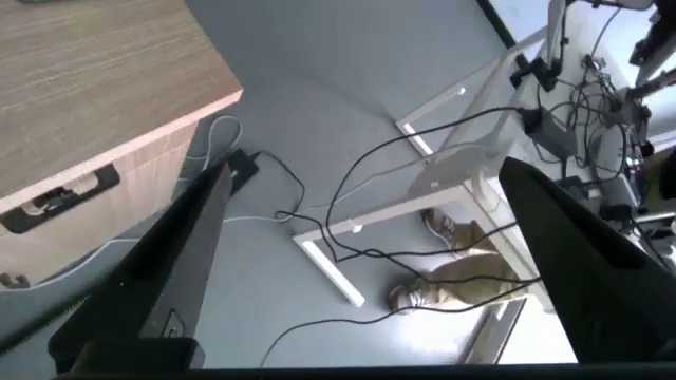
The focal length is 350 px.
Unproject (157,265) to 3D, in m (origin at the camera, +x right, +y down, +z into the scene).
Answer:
(-0.043, 0.019, 0.083)

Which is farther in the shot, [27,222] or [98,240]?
[98,240]

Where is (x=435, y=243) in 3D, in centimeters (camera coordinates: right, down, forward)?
(44.5, 25.0, 154.5)

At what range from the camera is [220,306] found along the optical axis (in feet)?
3.331

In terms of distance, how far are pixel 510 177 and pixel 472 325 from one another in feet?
5.323

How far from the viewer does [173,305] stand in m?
0.078

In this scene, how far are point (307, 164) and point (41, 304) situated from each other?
2.706 ft

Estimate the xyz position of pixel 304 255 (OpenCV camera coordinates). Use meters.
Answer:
(-0.109, 0.236, 1.190)

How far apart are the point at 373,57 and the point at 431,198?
1.125 meters

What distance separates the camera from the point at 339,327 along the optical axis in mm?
1200

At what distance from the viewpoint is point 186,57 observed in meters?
0.372

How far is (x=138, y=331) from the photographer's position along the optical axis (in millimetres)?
64

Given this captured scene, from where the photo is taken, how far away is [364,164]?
1.404 m

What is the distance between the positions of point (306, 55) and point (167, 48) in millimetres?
1117

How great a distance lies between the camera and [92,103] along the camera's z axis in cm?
31.4

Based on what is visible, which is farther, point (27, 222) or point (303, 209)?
point (303, 209)

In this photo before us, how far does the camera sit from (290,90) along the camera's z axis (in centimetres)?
131.9

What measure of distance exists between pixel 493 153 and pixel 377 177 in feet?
2.829

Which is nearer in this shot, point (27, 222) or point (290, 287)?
point (27, 222)

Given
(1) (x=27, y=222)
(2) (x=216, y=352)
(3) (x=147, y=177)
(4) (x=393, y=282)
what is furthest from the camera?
(4) (x=393, y=282)

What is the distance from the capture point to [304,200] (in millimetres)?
1220

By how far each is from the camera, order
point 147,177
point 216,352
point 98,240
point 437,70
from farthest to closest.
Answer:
point 437,70, point 216,352, point 98,240, point 147,177

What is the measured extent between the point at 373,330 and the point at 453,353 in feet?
1.364
